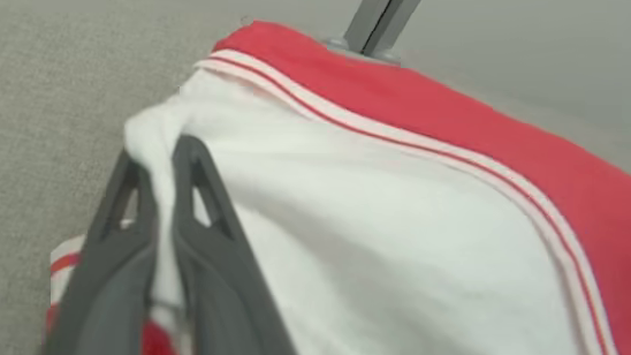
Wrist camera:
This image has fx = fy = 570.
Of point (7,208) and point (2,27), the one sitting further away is point (2,27).
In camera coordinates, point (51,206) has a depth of 19 cm.
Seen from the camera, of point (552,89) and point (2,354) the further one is point (552,89).
